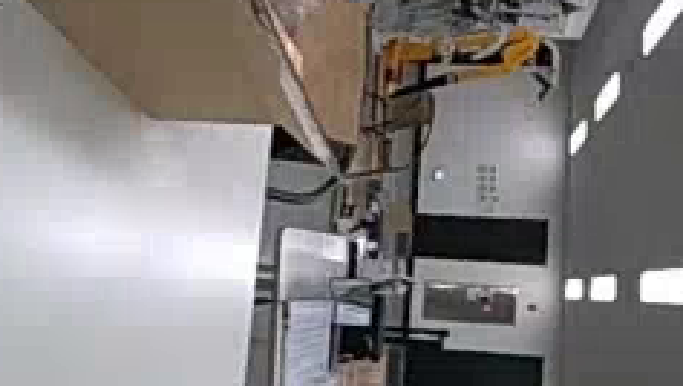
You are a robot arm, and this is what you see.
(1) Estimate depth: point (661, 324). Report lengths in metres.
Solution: 5.09 metres.
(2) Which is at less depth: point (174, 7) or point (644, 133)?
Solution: Point (174, 7).
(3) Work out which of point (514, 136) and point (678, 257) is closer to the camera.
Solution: Point (678, 257).
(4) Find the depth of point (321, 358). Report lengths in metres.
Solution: 1.48 metres.
